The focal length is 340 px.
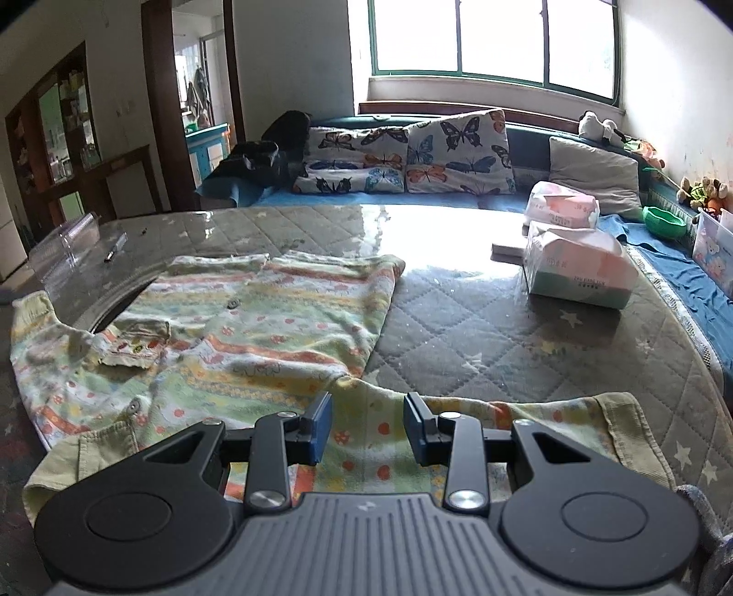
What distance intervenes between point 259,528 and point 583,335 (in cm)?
33.0

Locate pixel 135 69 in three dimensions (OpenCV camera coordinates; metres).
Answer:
(-1.894, -2.026, 1.717)

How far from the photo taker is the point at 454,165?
1.669 metres

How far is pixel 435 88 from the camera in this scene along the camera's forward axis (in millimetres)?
2125

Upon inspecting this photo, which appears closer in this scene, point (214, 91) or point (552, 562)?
point (552, 562)

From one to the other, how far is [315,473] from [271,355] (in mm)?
118

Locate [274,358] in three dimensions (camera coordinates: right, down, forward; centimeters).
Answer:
(-7.6, 3.4, 27.3)

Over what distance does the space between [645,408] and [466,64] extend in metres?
2.855

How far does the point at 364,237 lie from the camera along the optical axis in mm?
467

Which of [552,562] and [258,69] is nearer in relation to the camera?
[552,562]

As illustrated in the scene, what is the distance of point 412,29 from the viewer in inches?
77.69

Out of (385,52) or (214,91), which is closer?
(385,52)

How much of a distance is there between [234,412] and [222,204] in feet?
4.798

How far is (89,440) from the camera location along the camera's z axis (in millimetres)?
189

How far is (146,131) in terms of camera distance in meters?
2.065

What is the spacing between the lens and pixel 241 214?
591 millimetres

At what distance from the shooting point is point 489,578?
0.035 metres

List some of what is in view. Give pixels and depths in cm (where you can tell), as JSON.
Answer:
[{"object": "clear plastic box", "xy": [63, 247]}, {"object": "table", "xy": [481, 330], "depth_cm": 29.9}, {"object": "patterned shirt", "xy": [257, 330], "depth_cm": 31.3}]
